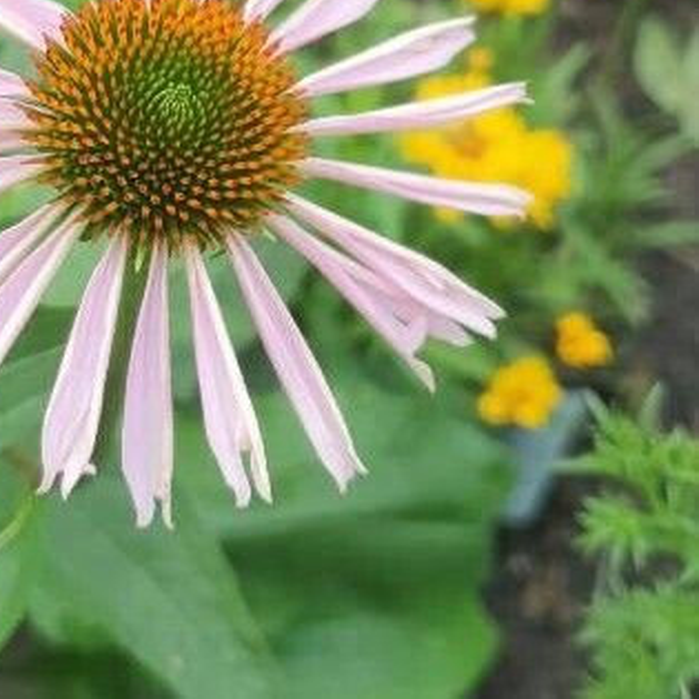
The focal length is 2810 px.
Query: Calculate the distance from the pink coneflower seen at (145, 185) to the drooping petal seen at (149, 402). A rough figure will do.
Result: 1 inch
Query: From where this photo was taken, how far away is the pink coneflower?
a: 13 inches
b: 23 inches
c: 38 inches
d: 8 inches
Result: a
